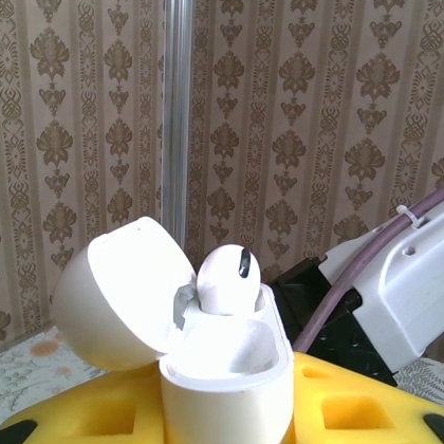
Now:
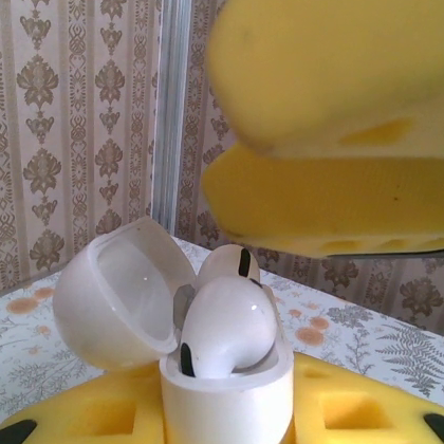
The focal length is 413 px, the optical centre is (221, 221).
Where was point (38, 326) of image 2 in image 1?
[59, 367]
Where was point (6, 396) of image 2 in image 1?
hidden
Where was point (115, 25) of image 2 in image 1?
[122, 87]
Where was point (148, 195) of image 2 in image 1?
hidden
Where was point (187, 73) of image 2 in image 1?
[189, 124]
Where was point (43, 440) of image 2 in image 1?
on the gripper
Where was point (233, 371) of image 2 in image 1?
moved
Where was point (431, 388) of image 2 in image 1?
hidden
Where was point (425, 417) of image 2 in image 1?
on the gripper
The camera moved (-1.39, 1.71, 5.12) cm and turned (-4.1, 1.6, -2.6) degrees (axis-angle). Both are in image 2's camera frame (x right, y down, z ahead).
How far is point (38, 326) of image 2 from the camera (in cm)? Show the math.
In image 1: (59, 367)
Lens distortion: small
With the camera's turn undone = (59, 367) rotated by (4.1, -1.6, 2.6) degrees = (43, 328)
Shift in x = 43 − 38 = 5 px, too small to triangulate
Depth by eye ≈ 54.2 cm
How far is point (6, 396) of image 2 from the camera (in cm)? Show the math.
In image 1: hidden, so can't triangulate
Depth by eye ≈ 43.2 cm
